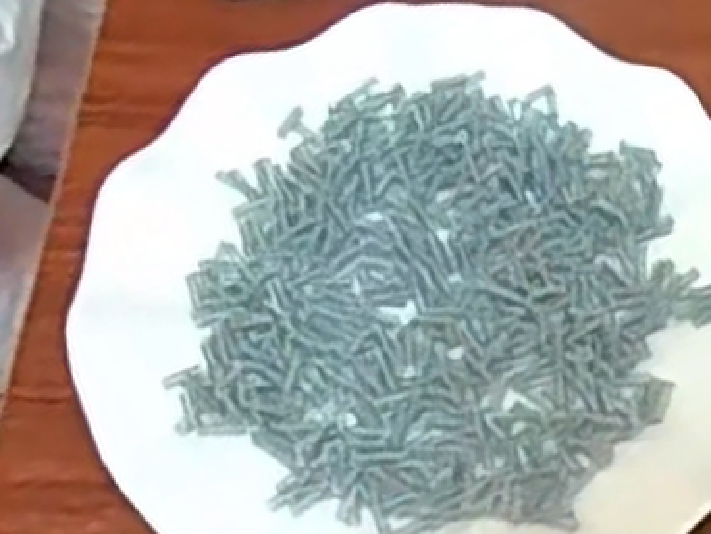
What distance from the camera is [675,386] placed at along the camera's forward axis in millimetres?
373

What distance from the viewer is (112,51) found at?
465 mm

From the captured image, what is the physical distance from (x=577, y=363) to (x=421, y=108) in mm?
93

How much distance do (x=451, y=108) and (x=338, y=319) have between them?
0.243ft

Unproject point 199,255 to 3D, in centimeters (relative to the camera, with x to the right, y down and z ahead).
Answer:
(-4.3, -0.4, 40.5)

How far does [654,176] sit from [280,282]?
110 mm

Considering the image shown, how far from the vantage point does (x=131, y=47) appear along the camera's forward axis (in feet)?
1.517

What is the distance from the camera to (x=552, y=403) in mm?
380

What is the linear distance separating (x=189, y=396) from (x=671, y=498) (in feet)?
0.414

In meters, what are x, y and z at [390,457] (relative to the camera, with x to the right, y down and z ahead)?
(0.009, 0.049, 0.376)

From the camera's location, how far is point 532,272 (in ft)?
1.315

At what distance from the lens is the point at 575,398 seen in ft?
1.245

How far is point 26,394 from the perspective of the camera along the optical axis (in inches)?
15.94

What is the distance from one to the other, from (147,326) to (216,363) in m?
0.021

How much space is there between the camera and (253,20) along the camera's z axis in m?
0.459

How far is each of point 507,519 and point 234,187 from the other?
125mm

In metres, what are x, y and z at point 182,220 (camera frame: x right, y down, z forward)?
(-0.048, -0.013, 0.409)

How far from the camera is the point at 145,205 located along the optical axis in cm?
40.8
